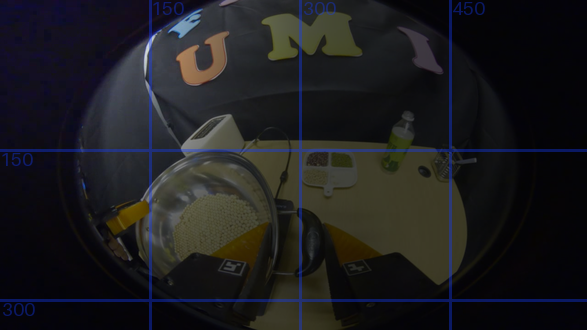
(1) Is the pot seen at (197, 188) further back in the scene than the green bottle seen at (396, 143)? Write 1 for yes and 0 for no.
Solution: 0
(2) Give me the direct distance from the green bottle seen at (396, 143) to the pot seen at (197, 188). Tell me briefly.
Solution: Estimated: 0.470 metres.
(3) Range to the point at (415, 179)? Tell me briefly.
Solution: 0.355 metres from the camera.
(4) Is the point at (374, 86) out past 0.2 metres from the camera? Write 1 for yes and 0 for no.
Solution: 1
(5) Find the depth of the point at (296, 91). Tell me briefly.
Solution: Maybe 0.530 metres.
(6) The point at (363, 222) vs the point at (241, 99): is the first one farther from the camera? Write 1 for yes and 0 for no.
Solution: 0
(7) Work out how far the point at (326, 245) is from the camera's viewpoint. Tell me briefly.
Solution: 0.105 metres or so.
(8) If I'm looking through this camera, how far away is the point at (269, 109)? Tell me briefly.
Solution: About 0.607 metres from the camera.
